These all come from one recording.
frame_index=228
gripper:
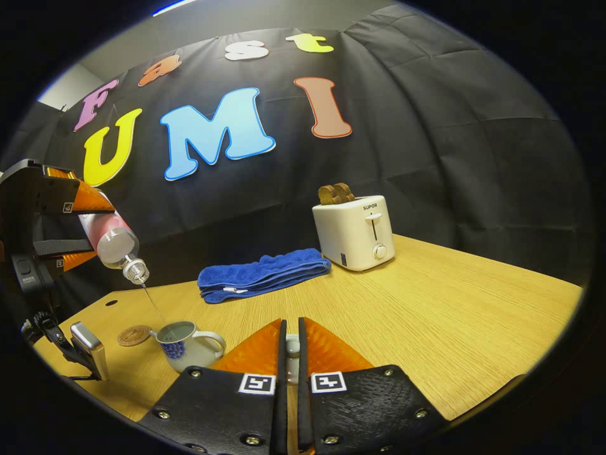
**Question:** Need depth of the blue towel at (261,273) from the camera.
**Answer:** I'd say 47.3 centimetres.

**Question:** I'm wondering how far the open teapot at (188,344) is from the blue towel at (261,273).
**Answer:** Around 31.3 centimetres.

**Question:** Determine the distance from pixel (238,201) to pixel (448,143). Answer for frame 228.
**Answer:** Around 72.5 centimetres.

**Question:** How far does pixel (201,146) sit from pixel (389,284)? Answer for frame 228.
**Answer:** About 68.3 centimetres.

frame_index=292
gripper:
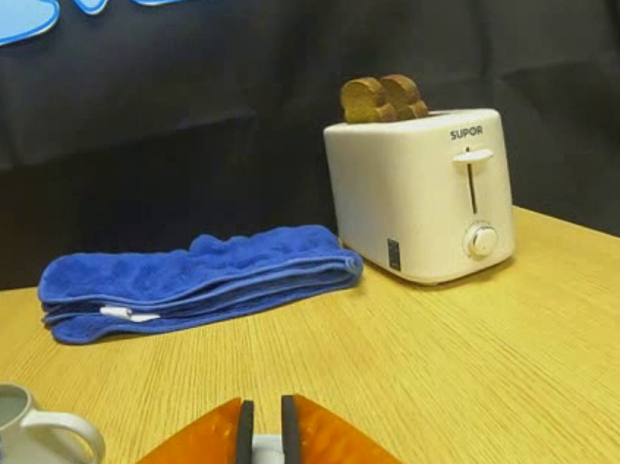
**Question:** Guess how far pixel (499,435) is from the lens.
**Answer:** Its depth is about 20.6 centimetres.

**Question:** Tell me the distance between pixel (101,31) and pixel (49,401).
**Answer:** 50.6 centimetres or so.

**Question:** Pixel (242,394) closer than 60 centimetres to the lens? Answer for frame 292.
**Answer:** Yes

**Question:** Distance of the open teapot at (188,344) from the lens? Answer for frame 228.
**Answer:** Approximately 16.2 centimetres.

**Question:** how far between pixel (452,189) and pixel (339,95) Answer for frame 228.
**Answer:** Best guess: 57.0 centimetres.

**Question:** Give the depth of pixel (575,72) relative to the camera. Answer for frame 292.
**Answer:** Looks like 57.6 centimetres.

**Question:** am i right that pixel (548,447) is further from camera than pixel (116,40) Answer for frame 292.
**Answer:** No

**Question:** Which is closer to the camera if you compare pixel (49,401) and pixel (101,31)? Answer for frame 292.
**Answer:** The closer one is pixel (49,401).

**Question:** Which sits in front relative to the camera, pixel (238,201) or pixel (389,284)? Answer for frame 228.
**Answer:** Pixel (389,284).

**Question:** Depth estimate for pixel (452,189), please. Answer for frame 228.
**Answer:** That's 52.1 centimetres.

